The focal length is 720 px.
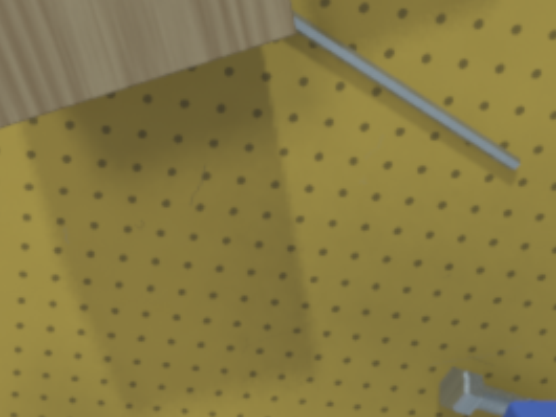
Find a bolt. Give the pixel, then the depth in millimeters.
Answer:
(473, 394), 222 millimeters

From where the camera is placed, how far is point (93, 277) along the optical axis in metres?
0.20

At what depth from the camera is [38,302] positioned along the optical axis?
19.6 centimetres

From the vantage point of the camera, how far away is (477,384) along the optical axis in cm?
22.5

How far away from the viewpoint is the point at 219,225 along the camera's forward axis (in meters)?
0.20

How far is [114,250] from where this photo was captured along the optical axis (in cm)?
19.3

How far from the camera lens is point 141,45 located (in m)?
0.12
